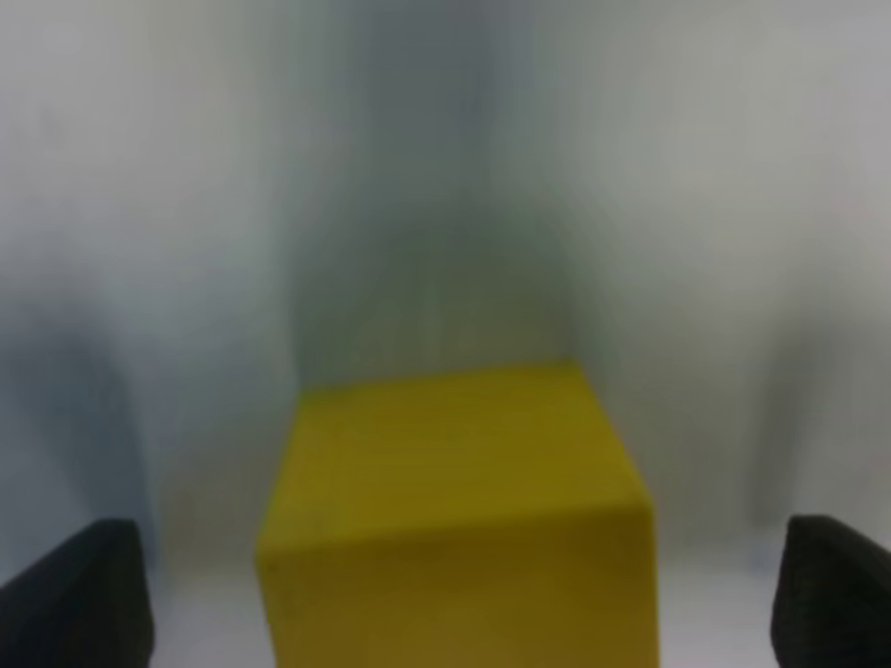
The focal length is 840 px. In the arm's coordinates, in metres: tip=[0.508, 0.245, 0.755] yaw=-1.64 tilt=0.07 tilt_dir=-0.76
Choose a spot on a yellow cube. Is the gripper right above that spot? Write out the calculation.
Yellow cube: pixel (511, 550)
Going straight down, the gripper lands at: (476, 545)
Gap right in the image ≈ 0.002 m
Gap up in the image ≈ 0.017 m
Image right, in the arm's axes = (cos(yaw), sin(yaw)) = (cos(-1.64), sin(-1.64)) = (-0.069, -0.998)
Image up, in the arm's axes = (-sin(yaw), cos(yaw)) = (0.998, -0.069)
Move = gap right × image right + gap up × image up = 0.002 × (-0.069, -0.998) + 0.017 × (0.998, -0.069) = (0.017, -0.003) m
New position = tip + move = (0.508, 0.245) + (0.017, -0.003) = (0.525, 0.242) m
Distance to move = √(0.017² + (-0.003)²) = 0.017 m
Lined up (within 0.02 m)? 0.017 < 0.02, so yes
